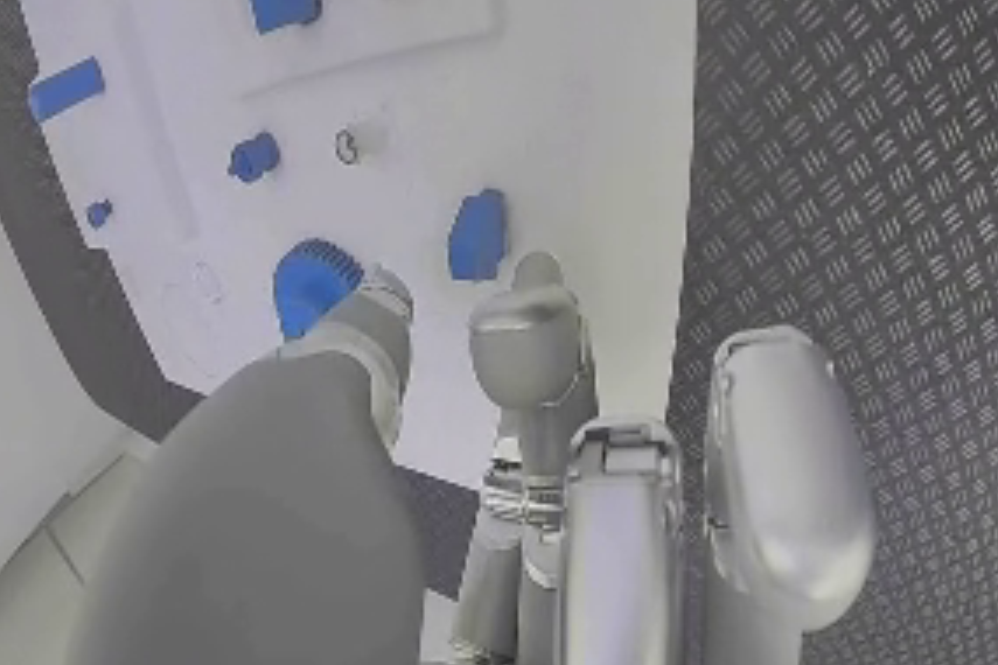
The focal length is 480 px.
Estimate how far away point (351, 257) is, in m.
0.183
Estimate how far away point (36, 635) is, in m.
1.001
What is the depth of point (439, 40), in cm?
11.9
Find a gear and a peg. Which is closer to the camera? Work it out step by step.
Gear: at (316, 288), depth ≈ 18.2 cm
Peg: at (484, 236), depth ≈ 13.3 cm
Comparison: 13.3 < 18.2
Closer: peg
